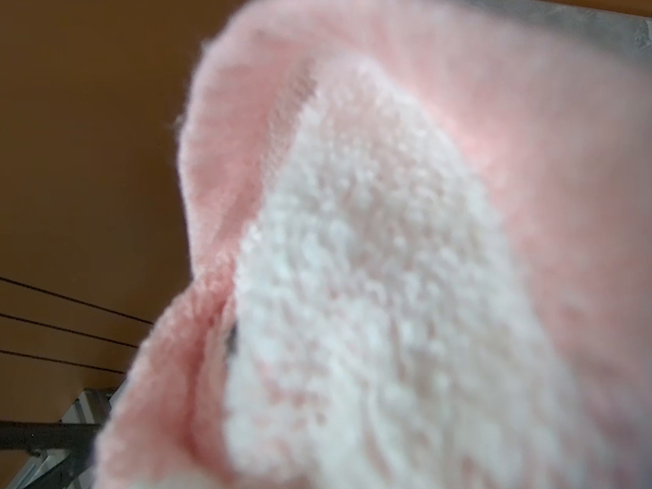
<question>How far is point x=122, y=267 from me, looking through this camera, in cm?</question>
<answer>56.3 cm from the camera.</answer>
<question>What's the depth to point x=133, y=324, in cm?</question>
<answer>That's 60.8 cm.</answer>
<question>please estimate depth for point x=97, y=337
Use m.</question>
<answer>Estimated at 0.589 m.</answer>
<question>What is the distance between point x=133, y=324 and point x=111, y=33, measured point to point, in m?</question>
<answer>roughly 0.347 m</answer>
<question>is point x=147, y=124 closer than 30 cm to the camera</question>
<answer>no</answer>
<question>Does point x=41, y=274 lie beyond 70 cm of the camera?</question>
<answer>no</answer>
